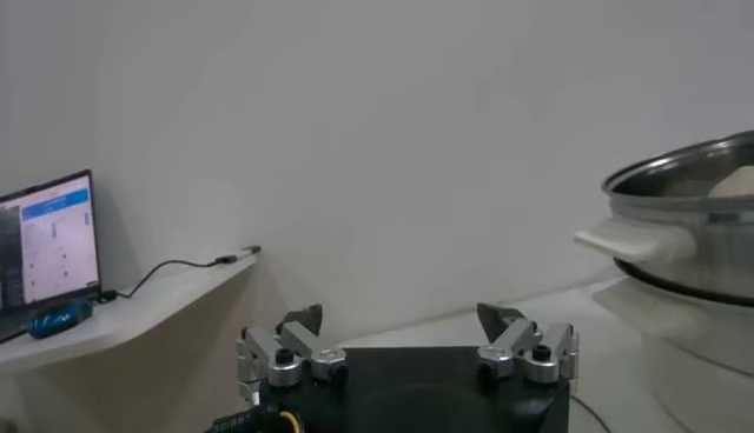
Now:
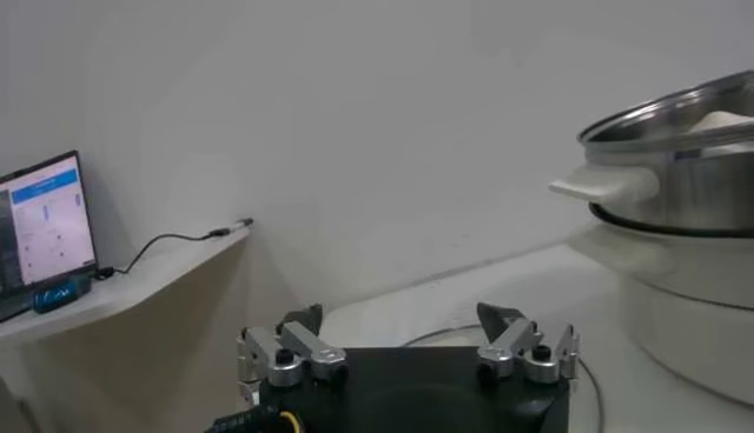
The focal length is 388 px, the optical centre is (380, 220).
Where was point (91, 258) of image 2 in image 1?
[95, 279]
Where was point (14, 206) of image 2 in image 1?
[23, 222]
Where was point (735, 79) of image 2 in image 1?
out of view
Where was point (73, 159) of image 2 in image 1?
[86, 178]
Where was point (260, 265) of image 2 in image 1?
[266, 294]
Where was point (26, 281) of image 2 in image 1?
[27, 299]
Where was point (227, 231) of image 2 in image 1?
[234, 258]
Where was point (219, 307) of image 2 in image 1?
[221, 335]
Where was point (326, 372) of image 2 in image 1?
on the gripper
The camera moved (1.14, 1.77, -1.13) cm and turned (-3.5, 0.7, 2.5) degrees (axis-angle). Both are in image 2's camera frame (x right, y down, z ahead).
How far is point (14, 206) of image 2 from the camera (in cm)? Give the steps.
In image 1: (23, 222)
Lens distortion: small
Corrected for the turn = (23, 222) rotated by (3.5, -0.7, -2.5) degrees = (14, 214)
Disparity in y = 214 − 206 = 8 px, too small to triangulate
Depth ≈ 76.1 cm
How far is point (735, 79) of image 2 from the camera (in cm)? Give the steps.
In image 1: out of view, so can't triangulate
Depth ≈ 41.5 cm
